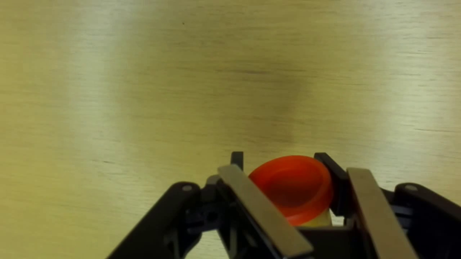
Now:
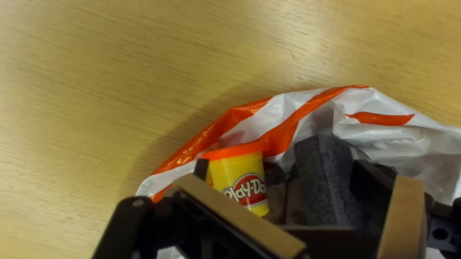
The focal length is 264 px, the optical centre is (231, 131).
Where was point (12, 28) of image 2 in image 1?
[368, 112]
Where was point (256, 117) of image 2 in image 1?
out of view
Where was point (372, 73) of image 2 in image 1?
out of view
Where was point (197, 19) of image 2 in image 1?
out of view
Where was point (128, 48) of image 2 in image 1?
out of view
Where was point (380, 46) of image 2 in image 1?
out of view
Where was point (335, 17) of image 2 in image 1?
out of view
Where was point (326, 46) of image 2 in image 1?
out of view
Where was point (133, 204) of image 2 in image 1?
on the gripper
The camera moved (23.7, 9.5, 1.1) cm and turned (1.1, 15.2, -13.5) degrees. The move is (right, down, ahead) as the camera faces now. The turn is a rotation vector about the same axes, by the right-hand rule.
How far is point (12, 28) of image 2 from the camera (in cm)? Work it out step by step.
Match in image 1: (368, 112)
Lens distortion: small
Corrected for the turn = (368, 112) rotated by (-1.1, -15.2, 13.5) degrees = (289, 140)
Shift in x = 289 - 12 = 277 px
Pixels from centre = 289 - 231 = 58 px
Depth = (focal length * move right - pixels from centre * move ahead) / shift = (264 * 23.7 - 58 * 1.1) / 277 = (6256.8 - 63.8) / 277 = 6193 / 277 = 22.4 cm
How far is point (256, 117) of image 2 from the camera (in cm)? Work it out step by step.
Match in image 1: out of view, so can't triangulate
Estimated depth ~ 21.6 cm
